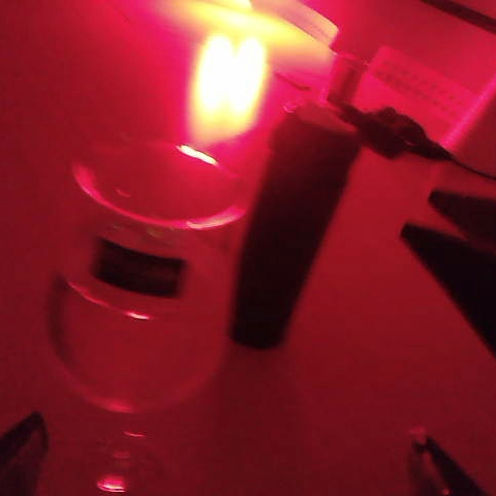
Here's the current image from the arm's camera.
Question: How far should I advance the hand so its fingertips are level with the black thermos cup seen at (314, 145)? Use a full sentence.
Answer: Ignoring sideways offset, the black thermos cup seen at (314, 145) is ahead of the fingertips along the gripper's pointing direction by 24.1 cm.

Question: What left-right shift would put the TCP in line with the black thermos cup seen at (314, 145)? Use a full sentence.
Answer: Seen from the wrist camera, the black thermos cup seen at (314, 145) is offset from the fingertips by 3.6 cm right.

